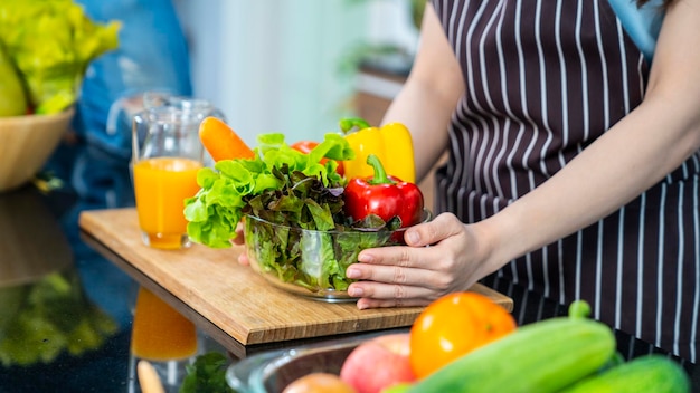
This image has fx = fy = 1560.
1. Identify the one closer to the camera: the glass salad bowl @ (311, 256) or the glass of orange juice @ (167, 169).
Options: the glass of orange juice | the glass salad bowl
the glass salad bowl
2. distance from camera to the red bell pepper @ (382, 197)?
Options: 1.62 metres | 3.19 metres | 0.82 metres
1.62 metres
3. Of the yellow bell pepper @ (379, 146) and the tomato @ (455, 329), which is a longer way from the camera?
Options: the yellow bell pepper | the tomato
the yellow bell pepper
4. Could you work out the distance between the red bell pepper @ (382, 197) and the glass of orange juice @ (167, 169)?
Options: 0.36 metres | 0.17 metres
0.36 metres
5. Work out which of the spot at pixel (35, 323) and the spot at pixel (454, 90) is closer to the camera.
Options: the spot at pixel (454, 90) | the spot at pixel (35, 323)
the spot at pixel (35, 323)
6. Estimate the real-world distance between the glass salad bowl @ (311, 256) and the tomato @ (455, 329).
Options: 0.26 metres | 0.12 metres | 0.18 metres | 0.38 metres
0.38 metres
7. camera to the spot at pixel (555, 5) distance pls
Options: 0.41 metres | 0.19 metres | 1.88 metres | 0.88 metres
1.88 metres
